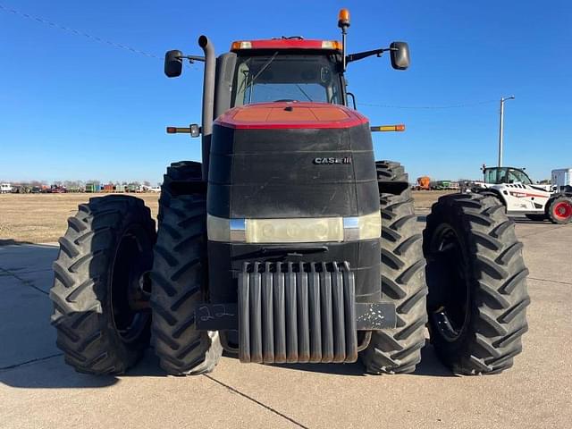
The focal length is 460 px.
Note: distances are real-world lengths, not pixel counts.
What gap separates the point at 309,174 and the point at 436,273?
5.26 feet

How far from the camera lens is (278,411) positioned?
292cm

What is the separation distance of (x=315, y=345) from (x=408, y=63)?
8.81 ft

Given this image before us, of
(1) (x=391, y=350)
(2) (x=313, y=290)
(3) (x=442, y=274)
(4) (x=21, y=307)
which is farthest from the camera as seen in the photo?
(4) (x=21, y=307)

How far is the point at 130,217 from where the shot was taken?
3639 millimetres

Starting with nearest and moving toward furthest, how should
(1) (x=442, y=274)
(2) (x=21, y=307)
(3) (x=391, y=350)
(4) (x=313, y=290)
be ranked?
(4) (x=313, y=290) → (3) (x=391, y=350) → (1) (x=442, y=274) → (2) (x=21, y=307)

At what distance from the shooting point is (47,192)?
255 feet

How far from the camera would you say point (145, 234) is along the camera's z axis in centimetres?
408

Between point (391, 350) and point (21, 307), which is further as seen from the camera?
point (21, 307)

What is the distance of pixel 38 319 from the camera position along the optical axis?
510 centimetres

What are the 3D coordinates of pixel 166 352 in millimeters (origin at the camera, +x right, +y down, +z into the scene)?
(-786, 910, 3014)

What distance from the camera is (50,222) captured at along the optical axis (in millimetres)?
18219

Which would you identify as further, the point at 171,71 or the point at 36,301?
the point at 36,301

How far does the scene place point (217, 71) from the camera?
3.44 metres

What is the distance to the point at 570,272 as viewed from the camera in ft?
24.8

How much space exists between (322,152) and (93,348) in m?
2.06

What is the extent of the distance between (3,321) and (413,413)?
4.48m

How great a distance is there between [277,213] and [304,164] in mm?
333

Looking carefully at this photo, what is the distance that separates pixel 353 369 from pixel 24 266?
732cm

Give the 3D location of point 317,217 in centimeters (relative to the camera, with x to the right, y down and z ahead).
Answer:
(19, 2, 272)

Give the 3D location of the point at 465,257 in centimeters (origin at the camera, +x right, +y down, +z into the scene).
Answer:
(132, 32, 337)

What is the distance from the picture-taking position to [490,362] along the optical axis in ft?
10.6
